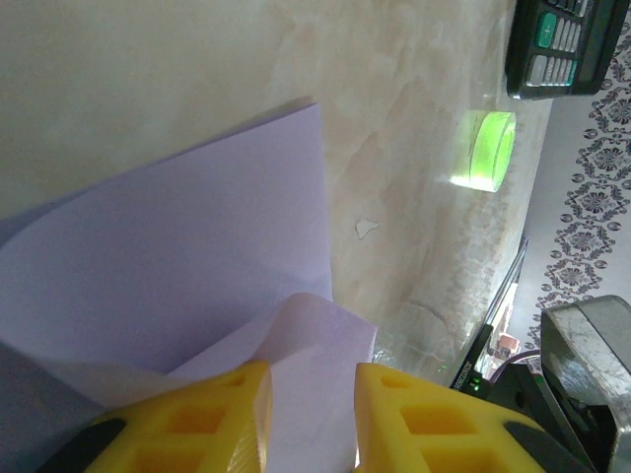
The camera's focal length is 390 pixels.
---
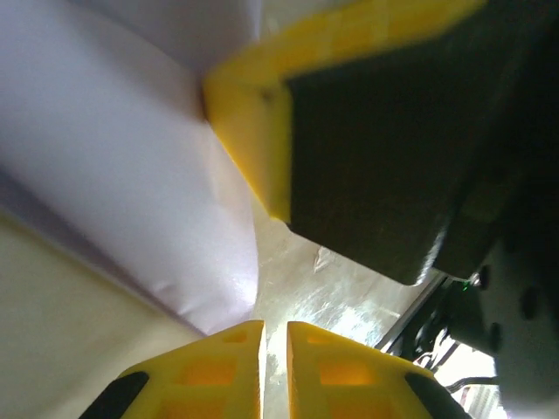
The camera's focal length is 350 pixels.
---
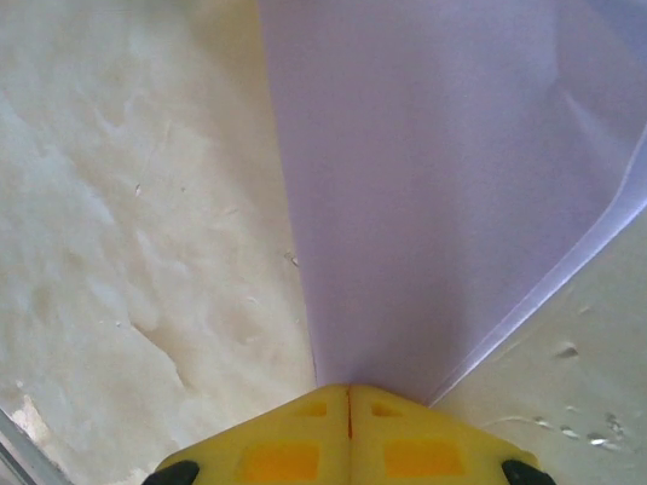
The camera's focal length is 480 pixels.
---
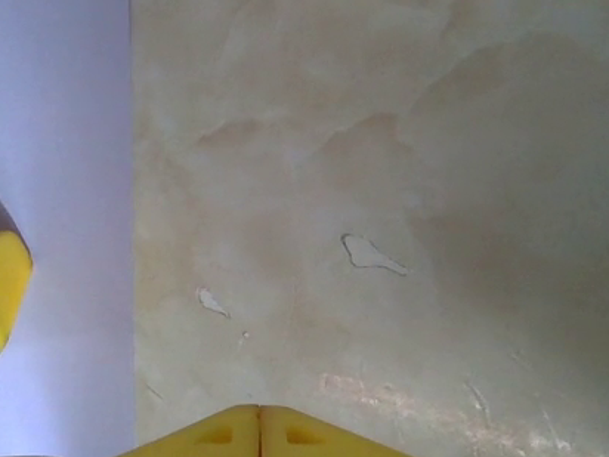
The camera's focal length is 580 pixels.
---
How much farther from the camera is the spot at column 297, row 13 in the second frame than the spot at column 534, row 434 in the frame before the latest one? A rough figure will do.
3 cm
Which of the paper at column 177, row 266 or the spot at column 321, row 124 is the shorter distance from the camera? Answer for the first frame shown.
The paper at column 177, row 266
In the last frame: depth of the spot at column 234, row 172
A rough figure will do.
About 15 cm
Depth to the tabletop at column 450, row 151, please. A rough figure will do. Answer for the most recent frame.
About 12 cm
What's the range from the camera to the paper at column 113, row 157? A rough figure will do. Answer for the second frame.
About 8 cm
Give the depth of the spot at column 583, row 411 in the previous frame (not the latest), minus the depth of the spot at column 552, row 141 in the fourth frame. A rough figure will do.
-4 cm
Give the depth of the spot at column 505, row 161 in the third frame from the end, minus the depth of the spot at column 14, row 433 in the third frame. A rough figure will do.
-14 cm
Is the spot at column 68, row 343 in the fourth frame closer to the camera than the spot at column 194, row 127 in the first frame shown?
No
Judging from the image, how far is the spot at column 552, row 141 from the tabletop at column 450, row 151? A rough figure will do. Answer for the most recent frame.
About 2 cm
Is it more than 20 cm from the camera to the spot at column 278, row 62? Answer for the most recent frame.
No
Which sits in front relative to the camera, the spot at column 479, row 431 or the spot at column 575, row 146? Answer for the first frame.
The spot at column 479, row 431
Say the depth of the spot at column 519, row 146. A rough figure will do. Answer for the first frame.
About 33 cm
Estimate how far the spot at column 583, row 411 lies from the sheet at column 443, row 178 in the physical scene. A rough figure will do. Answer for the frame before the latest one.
About 4 cm
